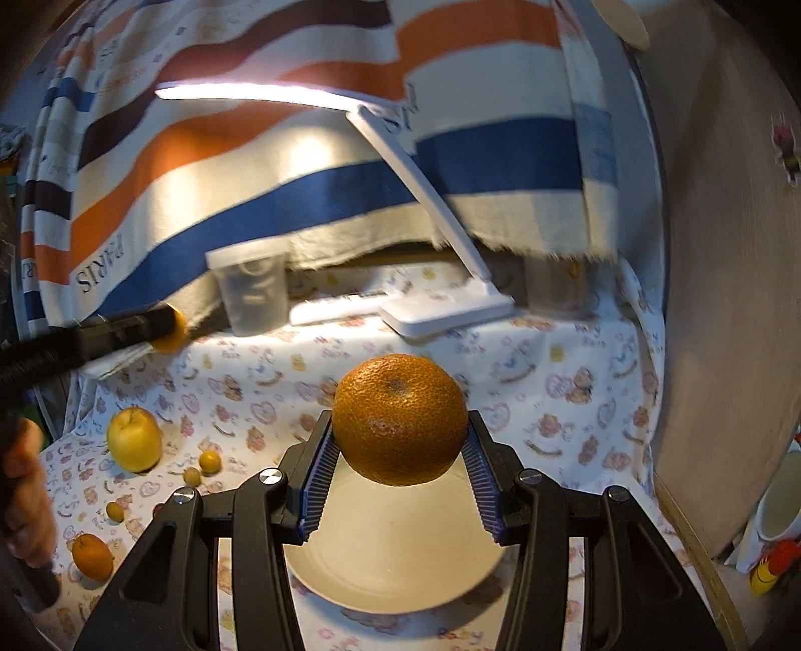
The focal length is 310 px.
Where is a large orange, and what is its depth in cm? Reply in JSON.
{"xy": [399, 418], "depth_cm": 9.1}
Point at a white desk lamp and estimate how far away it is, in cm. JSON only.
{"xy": [445, 305], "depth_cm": 29.0}
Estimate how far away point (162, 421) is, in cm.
36.3
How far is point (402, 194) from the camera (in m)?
0.350
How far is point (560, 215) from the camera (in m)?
0.203
